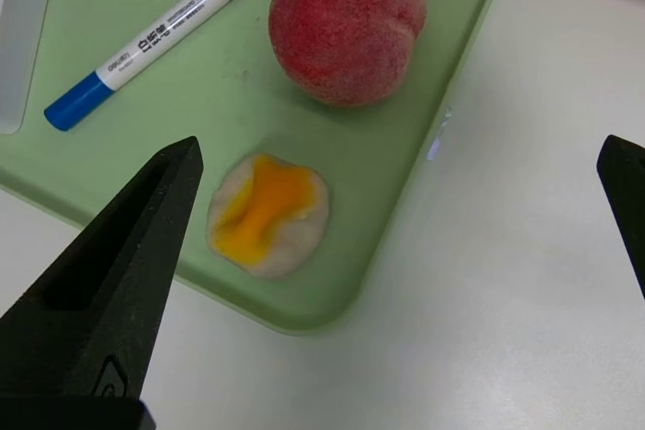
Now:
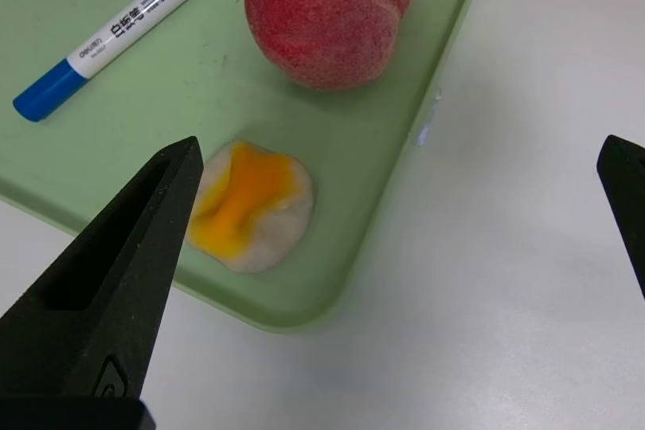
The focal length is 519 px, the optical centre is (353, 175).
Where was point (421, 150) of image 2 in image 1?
[432, 164]
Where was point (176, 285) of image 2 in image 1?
[195, 288]
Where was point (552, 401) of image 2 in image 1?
[552, 405]
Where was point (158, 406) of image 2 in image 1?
[178, 403]
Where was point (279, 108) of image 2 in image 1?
[297, 122]
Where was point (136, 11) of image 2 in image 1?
[162, 28]
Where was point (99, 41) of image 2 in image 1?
[127, 56]
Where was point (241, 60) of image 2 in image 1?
[262, 76]
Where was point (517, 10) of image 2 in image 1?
[525, 33]
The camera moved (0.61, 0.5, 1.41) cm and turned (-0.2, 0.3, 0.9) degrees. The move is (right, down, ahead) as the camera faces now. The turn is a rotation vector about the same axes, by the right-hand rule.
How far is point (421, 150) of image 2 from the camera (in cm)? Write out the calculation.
Same point in image 1: (432, 164)
Lens distortion: small
Without the rotation = (432, 164) rotated by (0.2, -0.3, -0.9) degrees = (429, 161)
Shift in y = 161 - 150 = 11 px
Pixels from centre = 161 - 175 = -14 px
Depth = (focal length · move down - pixels from centre · move ahead) / shift = (519 · 0.5 - (-14) · 1.41) / 11 = (259.5 - (-19.74)) / 11 = 279.24 / 11 = 25.4 cm
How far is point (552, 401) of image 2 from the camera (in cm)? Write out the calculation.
Same point in image 1: (552, 405)
Lens distortion: small
Without the rotation = (552, 405) rotated by (0.2, -0.3, -0.9) degrees = (552, 399)
Shift in y = 399 - 401 = -2 px, too small to triangulate
Depth ≈ 23.6 cm
